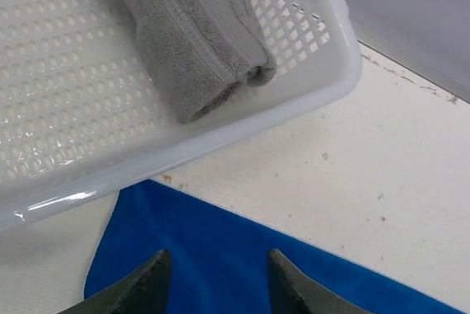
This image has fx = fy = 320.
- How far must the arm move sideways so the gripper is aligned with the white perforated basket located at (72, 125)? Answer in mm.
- Roughly 134 mm left.
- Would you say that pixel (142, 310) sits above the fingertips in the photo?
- Nope.
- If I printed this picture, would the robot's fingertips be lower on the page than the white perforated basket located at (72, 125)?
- Yep.
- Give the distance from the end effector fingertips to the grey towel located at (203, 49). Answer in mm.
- roughly 150 mm
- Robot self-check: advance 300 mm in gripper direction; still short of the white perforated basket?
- Nope
